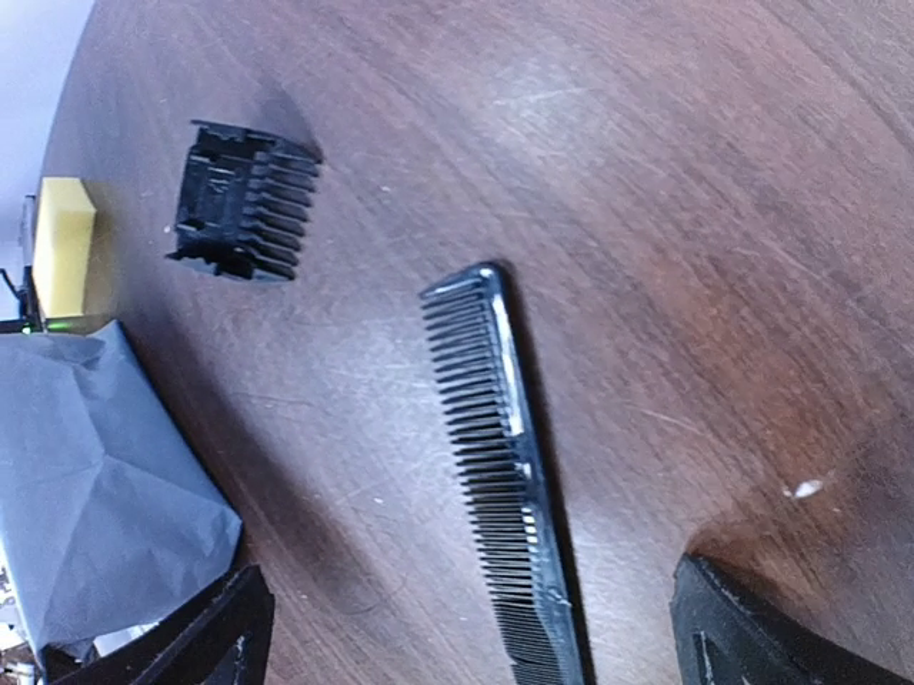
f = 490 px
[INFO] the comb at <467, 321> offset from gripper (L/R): 0.1 centimeters left
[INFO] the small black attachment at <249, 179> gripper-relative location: 7.3 centimeters left, then 7.8 centimeters up, then 8.9 centimeters forward
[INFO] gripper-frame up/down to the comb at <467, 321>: 4.5 centimeters up
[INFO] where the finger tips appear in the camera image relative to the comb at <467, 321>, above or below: below
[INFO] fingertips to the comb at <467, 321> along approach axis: 4.3 centimeters
